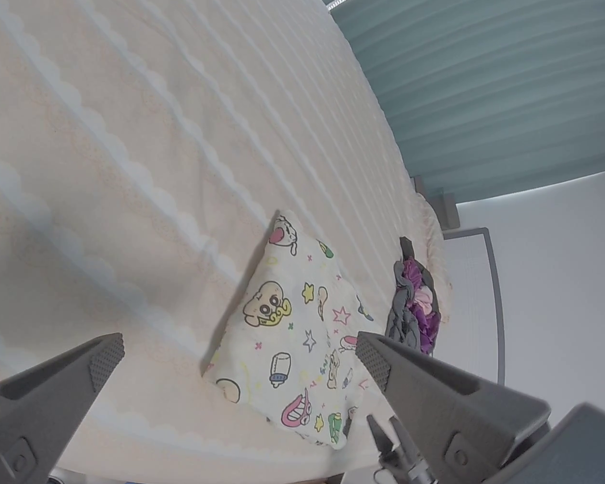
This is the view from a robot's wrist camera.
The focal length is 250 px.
1. How far is the spot at pixel [364, 271] from me, looking through this camera?
around 0.552m
2. Let me know whether the spot at pixel [306, 296] is farther from the camera than 0.1m.
yes
3. By what amount is the spot at pixel [417, 130] deeper than the spot at pixel [219, 171]?
around 1.393m
4. Is the spot at pixel [404, 200] farther from the camera than the spot at pixel [225, 8], or is it the other way around?
the spot at pixel [404, 200]
5. How far is the spot at pixel [417, 130] away from the spot at pixel [364, 271]?
around 1.523m
6. depth from camera for the spot at pixel [183, 55]
around 0.204m
7. What's the 3D distance the spot at pixel [306, 296] to the spot at pixel [219, 171]?
around 0.161m
